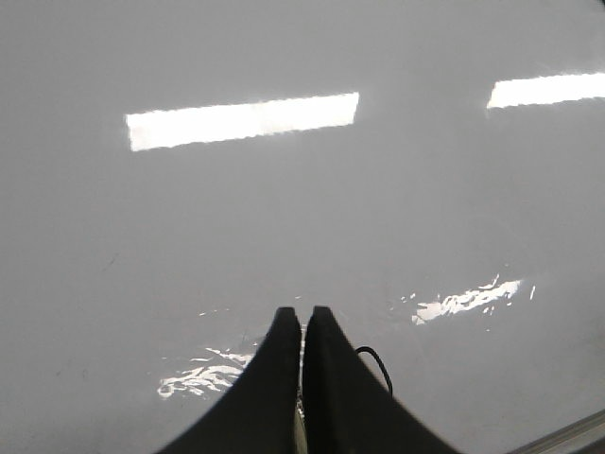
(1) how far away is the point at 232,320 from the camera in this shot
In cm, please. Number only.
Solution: 32.7
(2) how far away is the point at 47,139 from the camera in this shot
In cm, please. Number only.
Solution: 33.7
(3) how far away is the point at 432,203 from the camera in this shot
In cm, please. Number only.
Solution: 41.2
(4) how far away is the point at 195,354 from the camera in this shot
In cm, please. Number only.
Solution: 31.2
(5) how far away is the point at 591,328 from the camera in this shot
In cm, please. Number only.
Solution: 41.0
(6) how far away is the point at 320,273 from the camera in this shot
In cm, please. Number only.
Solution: 35.8
